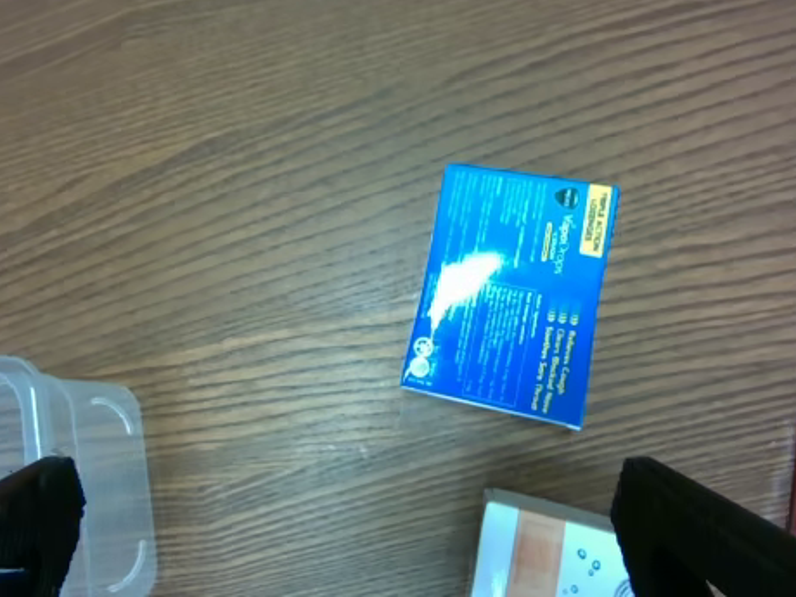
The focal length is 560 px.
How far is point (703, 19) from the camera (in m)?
0.298
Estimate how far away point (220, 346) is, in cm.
31.0
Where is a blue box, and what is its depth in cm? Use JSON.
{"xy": [514, 298], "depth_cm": 26.2}
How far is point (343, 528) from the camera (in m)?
0.281
